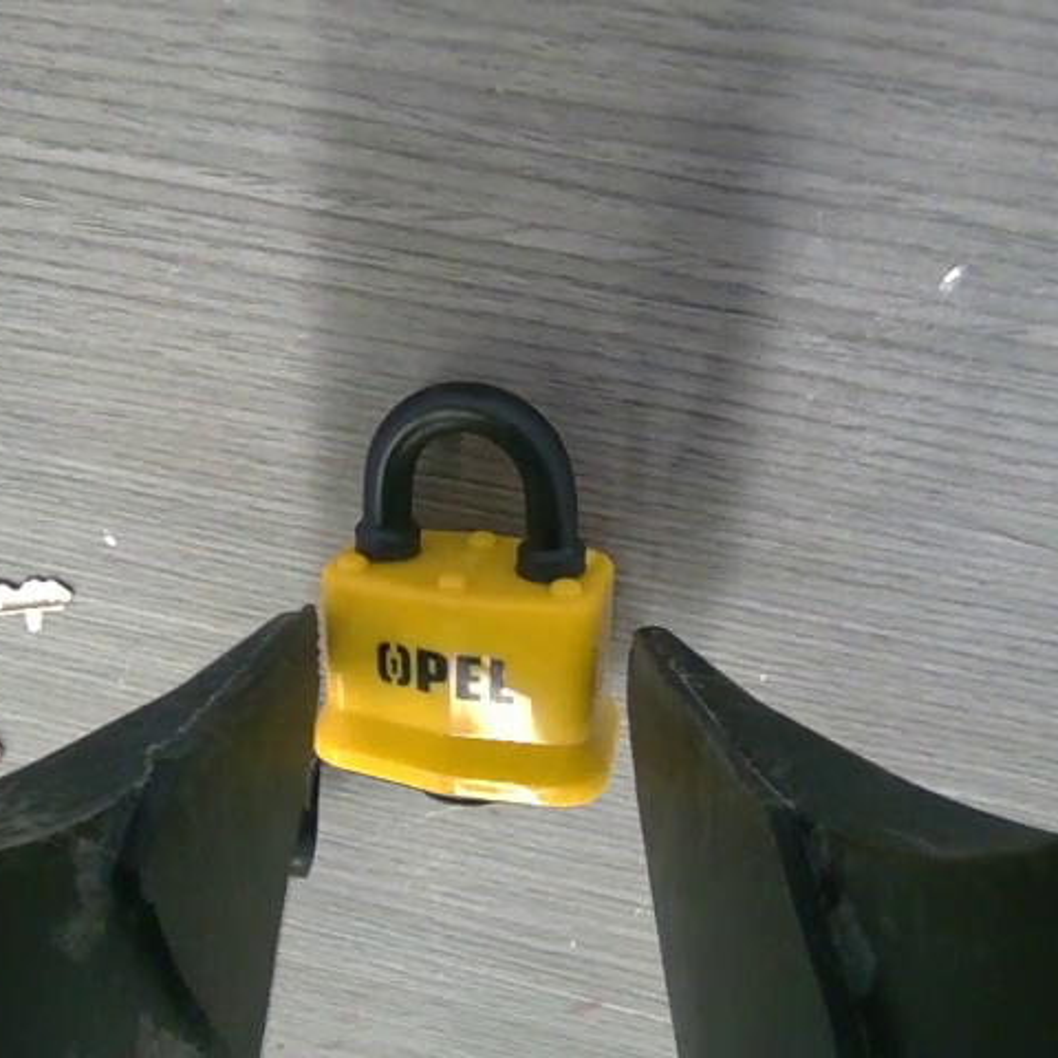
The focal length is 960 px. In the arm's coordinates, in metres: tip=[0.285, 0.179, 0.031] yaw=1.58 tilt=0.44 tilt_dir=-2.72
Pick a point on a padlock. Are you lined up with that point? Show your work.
Padlock: pixel (468, 675)
Spot straight below the gripper: (464, 639)
Error right in the picture ≈ 0.002 m
Error up in the picture ≈ -0.002 m
Picture right, in the arm's axes = (cos(yaw), sin(yaw)) = (cos(1.58), sin(1.58)) = (-0.009, 1.000)
Picture up, in the arm's axes = (-sin(yaw), cos(yaw)) = (-1.000, -0.009)
Move = error right · picture right + error up · picture up = 0.002 · (-0.009, 1.000) + (-0.002) · (-1.000, -0.009) = (0.002, 0.002) m
New position = tip + move = (0.285, 0.179) + (0.002, 0.002) = (0.287, 0.181) m
Distance to move = √(0.002² + 0.002²) = 0.003 m
Lined up (within 0.02 m)? 0.003 < 0.02, so yes
